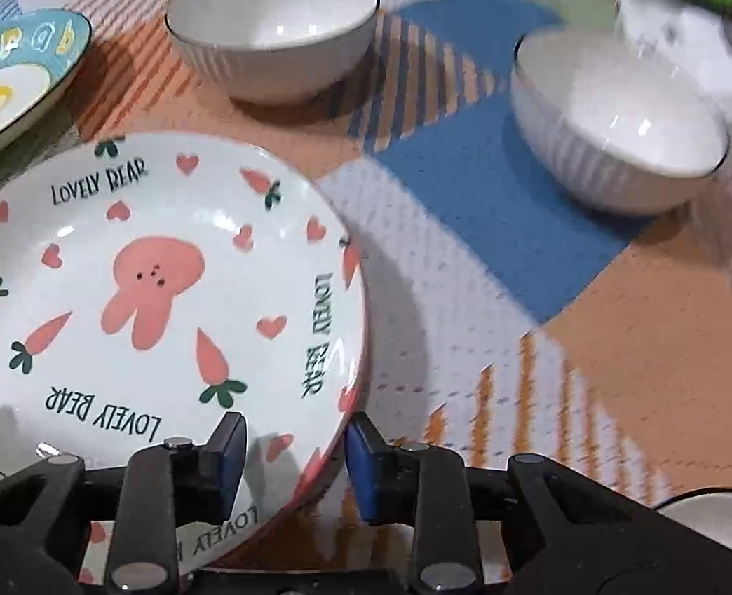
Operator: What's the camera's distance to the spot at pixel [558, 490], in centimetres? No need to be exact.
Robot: 8 cm
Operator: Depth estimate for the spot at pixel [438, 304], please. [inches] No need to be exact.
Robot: 9 in
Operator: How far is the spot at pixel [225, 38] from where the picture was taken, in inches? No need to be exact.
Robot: 11 in
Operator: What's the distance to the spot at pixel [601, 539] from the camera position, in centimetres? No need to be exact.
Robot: 6 cm
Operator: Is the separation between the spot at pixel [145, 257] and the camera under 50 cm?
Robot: Yes
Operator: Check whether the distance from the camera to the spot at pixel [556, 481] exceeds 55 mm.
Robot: Yes
